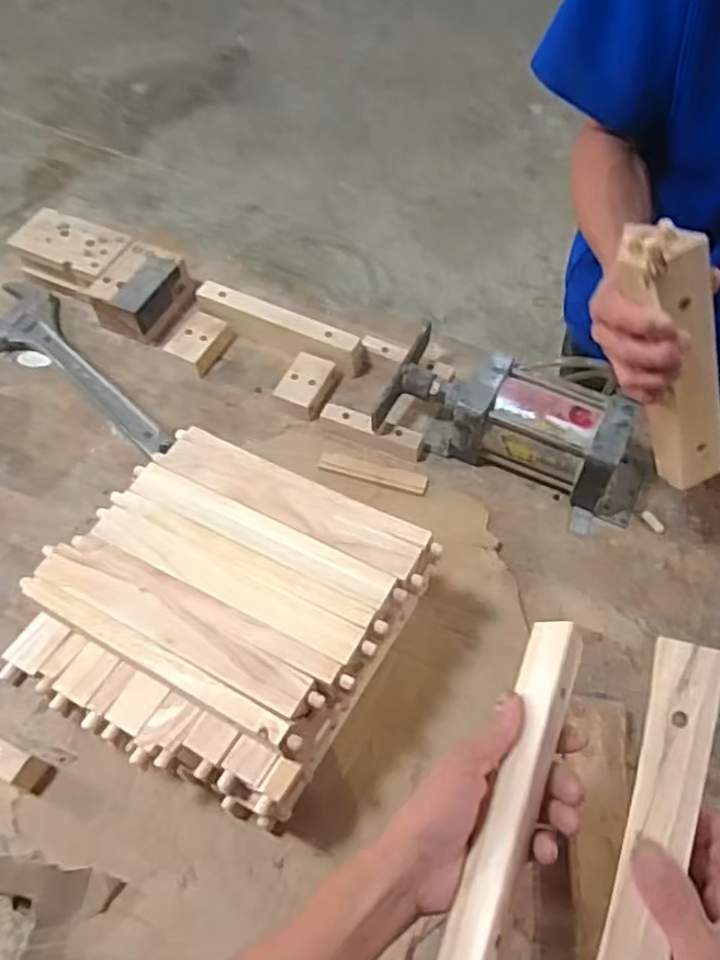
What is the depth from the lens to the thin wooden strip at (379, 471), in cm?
83.2
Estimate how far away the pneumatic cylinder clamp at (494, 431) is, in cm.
82.1
